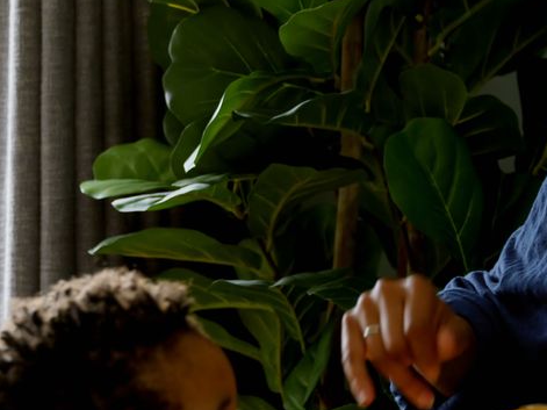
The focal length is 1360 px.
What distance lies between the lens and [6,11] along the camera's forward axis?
8.22 ft

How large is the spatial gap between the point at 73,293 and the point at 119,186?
0.93 metres

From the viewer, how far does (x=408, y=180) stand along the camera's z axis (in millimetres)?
1924

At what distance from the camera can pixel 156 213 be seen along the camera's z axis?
2507mm

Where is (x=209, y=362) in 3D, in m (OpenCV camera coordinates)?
(-0.05, 0.14, 1.17)

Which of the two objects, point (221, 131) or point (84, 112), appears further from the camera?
point (84, 112)

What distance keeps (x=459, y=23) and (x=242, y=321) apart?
654 mm

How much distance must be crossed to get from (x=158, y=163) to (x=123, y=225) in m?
0.28

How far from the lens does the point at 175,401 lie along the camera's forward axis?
1.13 meters

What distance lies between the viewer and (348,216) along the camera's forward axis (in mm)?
2268

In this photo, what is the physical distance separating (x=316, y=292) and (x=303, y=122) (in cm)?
26

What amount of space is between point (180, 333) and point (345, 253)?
113 cm

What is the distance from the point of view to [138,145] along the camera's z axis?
2.25m

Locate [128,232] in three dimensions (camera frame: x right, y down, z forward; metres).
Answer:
(-0.26, 0.05, 2.51)

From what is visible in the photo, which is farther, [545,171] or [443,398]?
[545,171]

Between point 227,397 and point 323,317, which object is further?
point 323,317

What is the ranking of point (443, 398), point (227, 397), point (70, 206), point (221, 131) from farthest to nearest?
point (70, 206)
point (221, 131)
point (443, 398)
point (227, 397)

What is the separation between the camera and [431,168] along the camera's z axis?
6.30ft

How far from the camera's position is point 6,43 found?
8.22 ft

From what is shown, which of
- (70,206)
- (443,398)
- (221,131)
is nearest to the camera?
(443,398)

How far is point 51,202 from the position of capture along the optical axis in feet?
7.99

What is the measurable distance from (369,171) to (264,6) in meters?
0.31

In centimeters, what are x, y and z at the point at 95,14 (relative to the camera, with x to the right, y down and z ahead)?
(-31, -34, 247)
